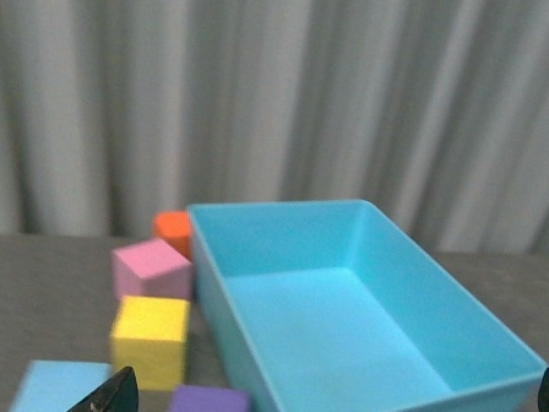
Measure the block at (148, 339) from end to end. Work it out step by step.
Physical span: about 8.5 cm
Edges: (144, 389), (152, 296)
Span in pixels = sqrt((152 - 144)^2 + (389 - 296)^2) = 93 px
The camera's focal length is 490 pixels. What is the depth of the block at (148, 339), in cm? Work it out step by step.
Depth = focal length * physical span / span in pixels = 490 * 8.5 / 93 = 44.8 cm
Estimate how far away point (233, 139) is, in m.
0.684
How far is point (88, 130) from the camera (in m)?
0.588
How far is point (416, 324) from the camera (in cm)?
55.4
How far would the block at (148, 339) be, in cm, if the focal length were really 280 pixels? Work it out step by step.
Depth = focal length * physical span / span in pixels = 280 * 8.5 / 93 = 25.6 cm
